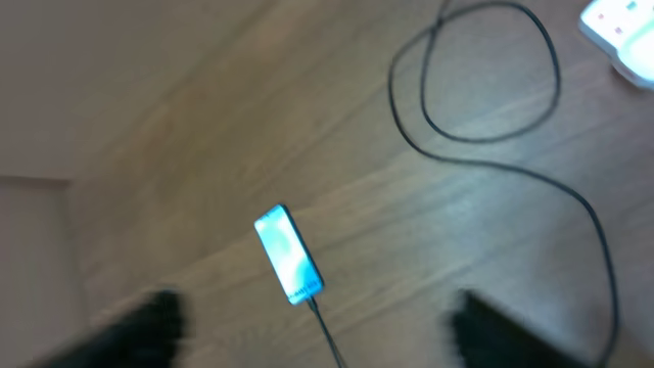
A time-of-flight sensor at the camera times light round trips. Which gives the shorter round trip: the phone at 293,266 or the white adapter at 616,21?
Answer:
the white adapter
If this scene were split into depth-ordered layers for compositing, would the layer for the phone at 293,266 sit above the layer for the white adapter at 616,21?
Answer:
no
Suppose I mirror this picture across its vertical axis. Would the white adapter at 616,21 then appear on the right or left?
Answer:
left
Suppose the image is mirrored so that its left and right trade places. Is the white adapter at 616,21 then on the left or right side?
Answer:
left
